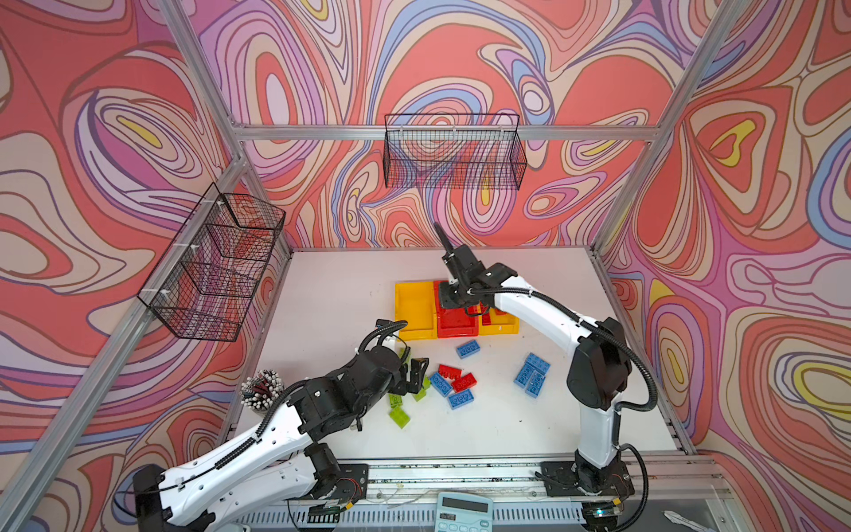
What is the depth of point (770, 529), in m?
0.645
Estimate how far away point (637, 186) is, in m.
1.059
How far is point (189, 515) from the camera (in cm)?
41.2
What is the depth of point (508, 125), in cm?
94.0
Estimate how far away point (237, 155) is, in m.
0.956
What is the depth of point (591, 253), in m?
1.269
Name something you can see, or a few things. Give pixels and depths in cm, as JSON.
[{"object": "green lego brick", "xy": [402, 419], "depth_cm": 82.6}, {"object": "blue lego brick", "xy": [534, 362], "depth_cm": 92.6}, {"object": "blue lego brick", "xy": [534, 386], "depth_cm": 88.3}, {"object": "blue lego brick", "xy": [525, 374], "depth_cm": 89.9}]
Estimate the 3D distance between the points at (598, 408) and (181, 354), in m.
0.868
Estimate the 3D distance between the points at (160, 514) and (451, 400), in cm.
59.7
